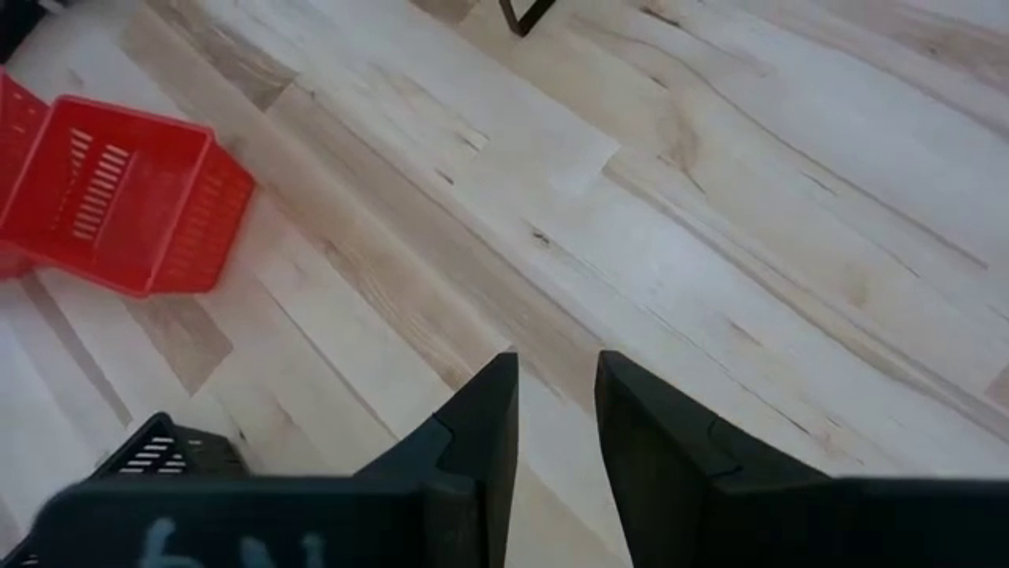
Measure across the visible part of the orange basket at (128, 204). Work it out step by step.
Physical size ≈ 15.3 cm
Edge pixels: (29, 161), (233, 235)
Apparent size = √((233 - 29)² + (235 - 161)²) = 217 px
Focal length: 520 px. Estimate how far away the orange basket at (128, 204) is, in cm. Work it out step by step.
Distance = focal length × physical size / apparent size = 520 × 15.3 / 217 = 36.7 cm
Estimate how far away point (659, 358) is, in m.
0.273
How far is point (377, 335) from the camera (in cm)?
32.0
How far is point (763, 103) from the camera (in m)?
0.288
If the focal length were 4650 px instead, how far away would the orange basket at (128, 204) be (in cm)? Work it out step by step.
Distance = focal length × physical size / apparent size = 4650 × 15.3 / 217 = 327.9 cm
